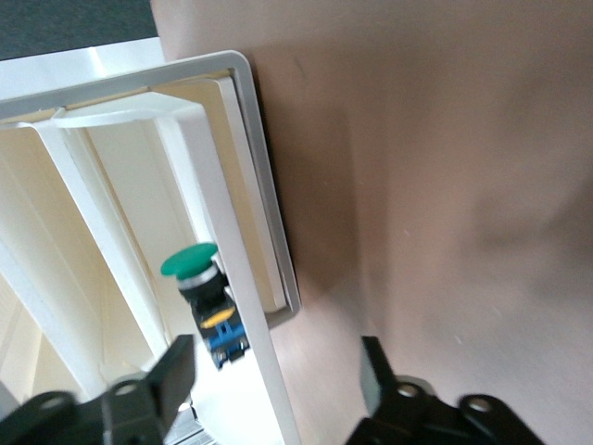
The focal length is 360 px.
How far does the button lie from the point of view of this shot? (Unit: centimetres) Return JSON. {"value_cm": 24.1}
